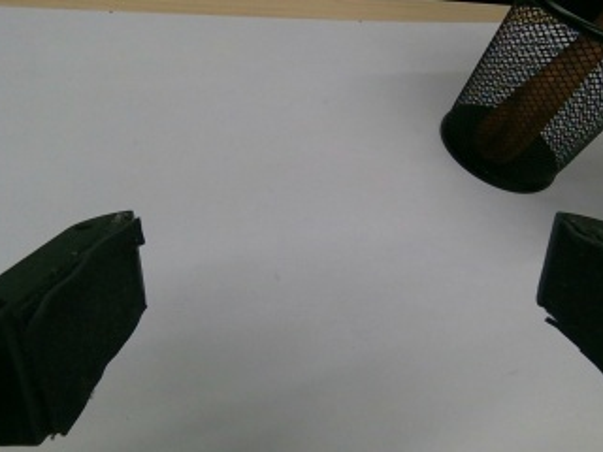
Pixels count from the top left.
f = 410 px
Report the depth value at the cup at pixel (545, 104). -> 21 cm
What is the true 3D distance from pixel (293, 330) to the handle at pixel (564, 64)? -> 18 cm
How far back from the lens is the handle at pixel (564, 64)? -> 20 cm
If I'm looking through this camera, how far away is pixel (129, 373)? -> 15 cm
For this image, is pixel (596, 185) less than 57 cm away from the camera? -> yes
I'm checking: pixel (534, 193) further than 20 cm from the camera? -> yes
